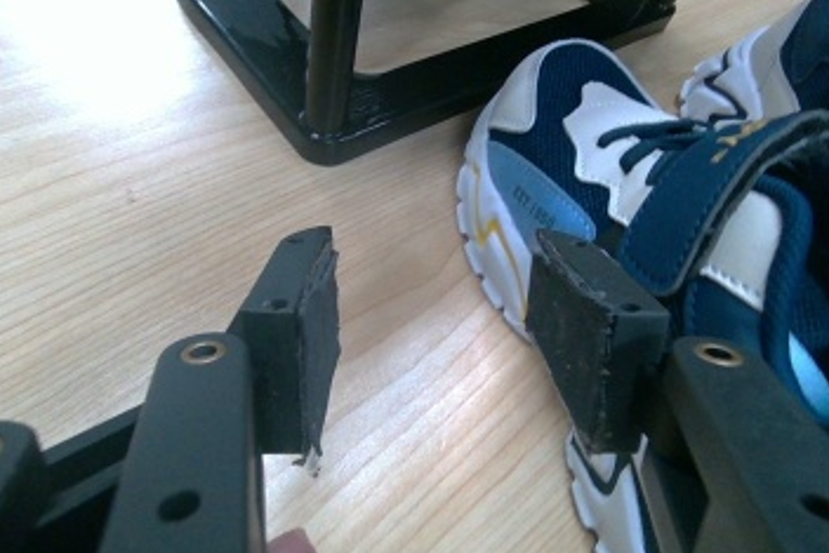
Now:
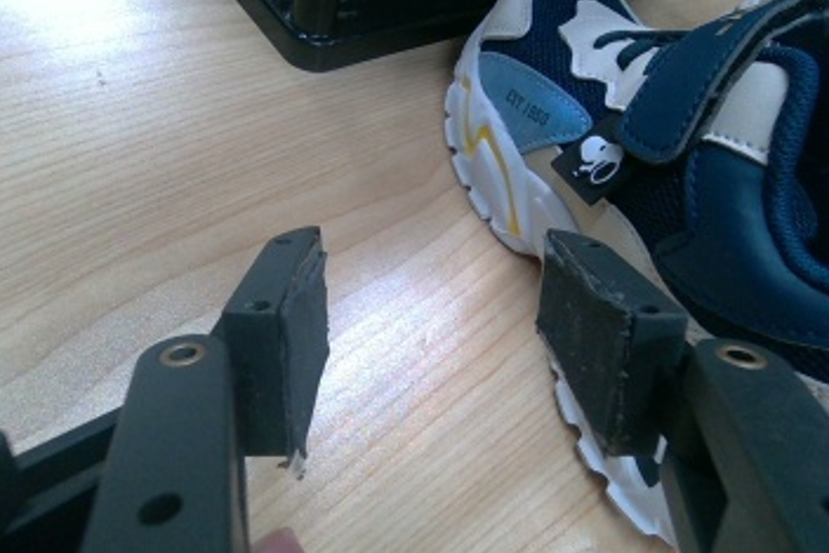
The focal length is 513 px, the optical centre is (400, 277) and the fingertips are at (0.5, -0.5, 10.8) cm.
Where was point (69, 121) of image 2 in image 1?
[103, 242]
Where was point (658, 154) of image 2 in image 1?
[656, 285]
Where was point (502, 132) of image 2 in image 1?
[511, 228]
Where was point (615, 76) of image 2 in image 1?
[619, 180]
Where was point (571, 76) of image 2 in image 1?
[575, 178]
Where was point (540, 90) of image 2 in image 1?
[545, 192]
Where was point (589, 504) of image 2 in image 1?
out of view
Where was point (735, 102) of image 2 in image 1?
[731, 238]
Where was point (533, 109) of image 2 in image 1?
[539, 210]
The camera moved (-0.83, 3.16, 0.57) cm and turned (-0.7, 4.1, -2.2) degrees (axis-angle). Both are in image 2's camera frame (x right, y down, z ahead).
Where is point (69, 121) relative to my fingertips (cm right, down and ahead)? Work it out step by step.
Same point in image 1: (103, 242)
Lens distortion: small
Without the rotation = (103, 242) rotated by (0.7, -4.1, 2.2) degrees = (53, 221)
Disparity in y = 221 − 121 = 100 px
Pixels from centre = 221 − 277 = -56 px
Depth = (focal length × move down − pixels from centre × move ahead) ÷ disparity = (513 × 3.16 − (-56) × 0.57) ÷ 100 = (1621.08 − (-31.92)) ÷ 100 = 1653 ÷ 100 = 16.5 cm
Right of the camera ≈ -10.8 cm
Down from the camera ≈ -5.1 cm
Offset = (right, down, depth) − fingertips = (-10.8, -5.1, 16.5) − (0.5, -0.5, 10.8) = (-11.3, -4.6, 5.7) cm
Between the fingers? no
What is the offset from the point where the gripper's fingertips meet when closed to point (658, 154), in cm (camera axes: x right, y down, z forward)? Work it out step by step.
Same point in image 1: (656, 285)
Lens distortion: small
Without the rotation = (656, 285) rotated by (0.7, -4.1, 2.2) degrees = (611, 287)
Disparity in y = 287 − 154 = 133 px
Pixels from centre = 287 − 277 = 10 px
Depth = (focal length × move down − pixels from centre × move ahead) ÷ disparity = (513 × 3.16 − 10 × 0.57) ÷ 133 = (1621.08 − 5.7) ÷ 133 = 1615.38 ÷ 133 = 12.1 cm
Right of the camera = (x − centre x) × depth ÷ focal length = (658 − 400) × 12.1 ÷ 513 = 6.1 cm
Down from the camera = (y − centre y) × depth ÷ focal length = (154 − 277) × 12.1 ÷ 513 = -2.9 cm
Offset = (right, down, depth) − fingertips = (6.1, -2.9, 12.1) − (0.5, -0.5, 10.8) = (5.6, -2.4, 1.3) cm
Between the fingers? no
